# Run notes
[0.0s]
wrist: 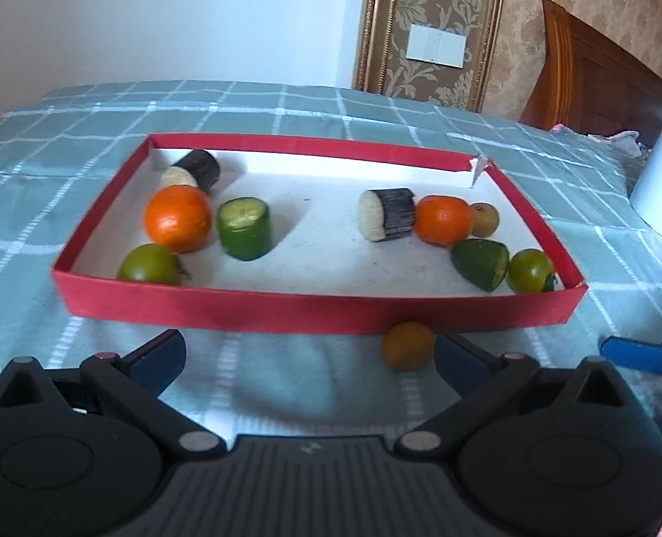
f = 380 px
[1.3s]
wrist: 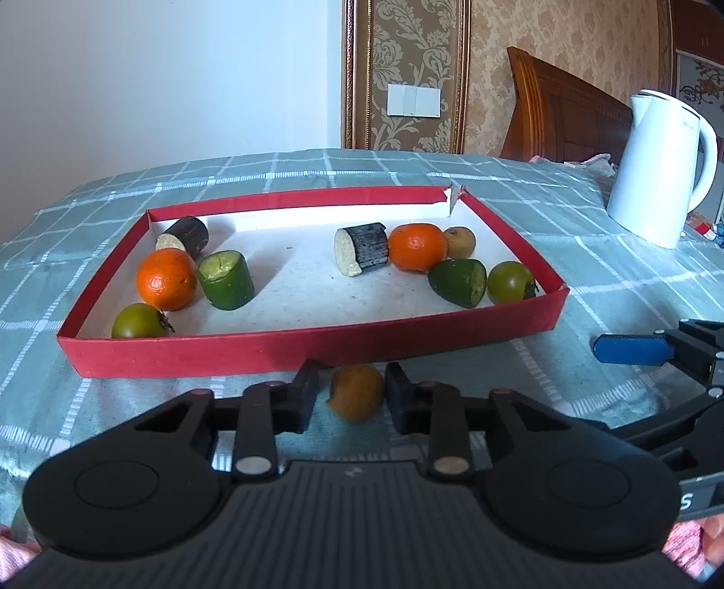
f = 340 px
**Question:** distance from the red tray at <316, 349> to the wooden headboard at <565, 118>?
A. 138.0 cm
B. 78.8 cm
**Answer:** A

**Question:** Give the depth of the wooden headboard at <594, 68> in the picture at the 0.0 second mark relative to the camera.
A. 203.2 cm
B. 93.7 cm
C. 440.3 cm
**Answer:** B

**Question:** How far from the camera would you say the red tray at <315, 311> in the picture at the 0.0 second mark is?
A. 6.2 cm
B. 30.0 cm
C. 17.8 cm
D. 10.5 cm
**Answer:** C

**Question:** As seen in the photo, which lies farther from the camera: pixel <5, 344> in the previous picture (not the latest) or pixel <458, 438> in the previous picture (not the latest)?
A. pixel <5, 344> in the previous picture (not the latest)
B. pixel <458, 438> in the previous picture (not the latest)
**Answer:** A

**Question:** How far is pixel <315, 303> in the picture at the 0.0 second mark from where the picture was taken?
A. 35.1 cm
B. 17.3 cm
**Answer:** B

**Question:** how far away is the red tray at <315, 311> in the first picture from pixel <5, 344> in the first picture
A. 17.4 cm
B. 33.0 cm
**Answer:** A

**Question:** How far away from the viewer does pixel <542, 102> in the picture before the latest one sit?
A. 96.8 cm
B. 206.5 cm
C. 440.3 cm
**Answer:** A

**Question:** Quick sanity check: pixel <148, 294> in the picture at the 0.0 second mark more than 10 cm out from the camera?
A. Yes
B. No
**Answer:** A

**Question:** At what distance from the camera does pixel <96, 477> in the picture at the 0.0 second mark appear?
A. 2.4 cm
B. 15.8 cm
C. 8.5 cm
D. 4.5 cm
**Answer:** D

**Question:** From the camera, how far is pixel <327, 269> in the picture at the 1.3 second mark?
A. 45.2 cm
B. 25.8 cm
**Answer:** B

